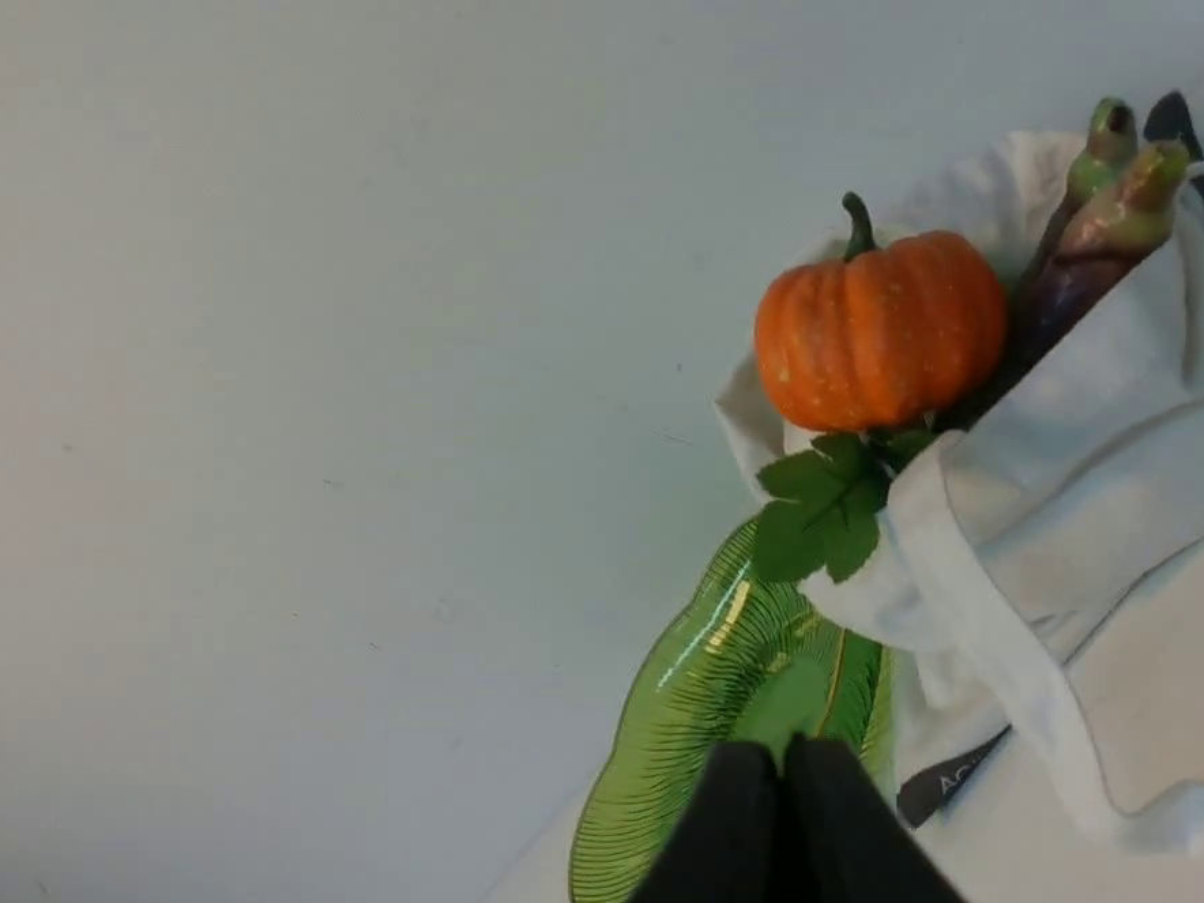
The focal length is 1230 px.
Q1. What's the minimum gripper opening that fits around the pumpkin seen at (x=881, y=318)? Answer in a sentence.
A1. The width across the pumpkin seen at (x=881, y=318) works out to 9.3 centimetres.

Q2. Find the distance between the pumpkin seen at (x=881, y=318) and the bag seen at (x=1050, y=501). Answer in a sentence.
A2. The estimated distance from the bag seen at (x=1050, y=501) to the pumpkin seen at (x=881, y=318) is 8.5 centimetres.

